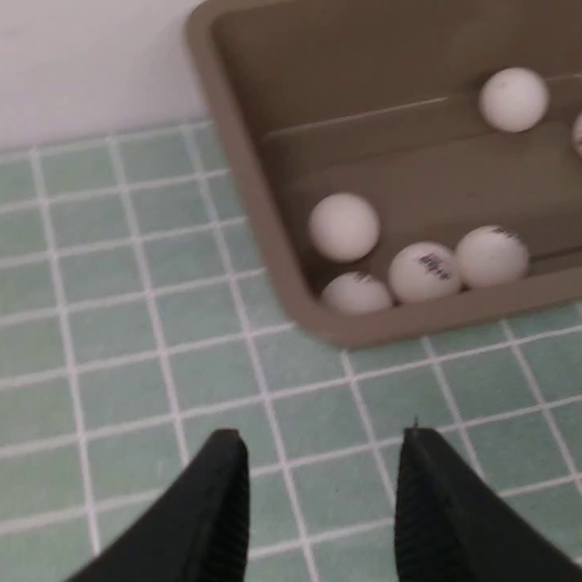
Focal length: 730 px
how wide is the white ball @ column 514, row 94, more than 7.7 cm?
no
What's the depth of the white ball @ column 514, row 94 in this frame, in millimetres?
~459 mm
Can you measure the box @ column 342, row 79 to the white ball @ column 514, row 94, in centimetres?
~10.8 cm
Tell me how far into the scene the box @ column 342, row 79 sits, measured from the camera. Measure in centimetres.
~45.6 cm
